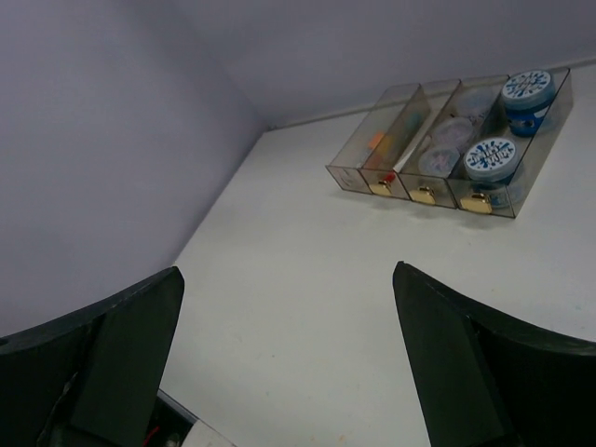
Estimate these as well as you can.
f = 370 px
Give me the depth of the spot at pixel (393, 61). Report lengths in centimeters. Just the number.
76.0
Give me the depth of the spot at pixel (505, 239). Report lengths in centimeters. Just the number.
46.0
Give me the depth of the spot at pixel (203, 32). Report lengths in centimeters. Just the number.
93.3
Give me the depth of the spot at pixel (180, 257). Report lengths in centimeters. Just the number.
89.6
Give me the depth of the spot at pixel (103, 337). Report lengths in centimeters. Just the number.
9.0
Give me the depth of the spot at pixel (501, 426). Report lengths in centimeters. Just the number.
7.0
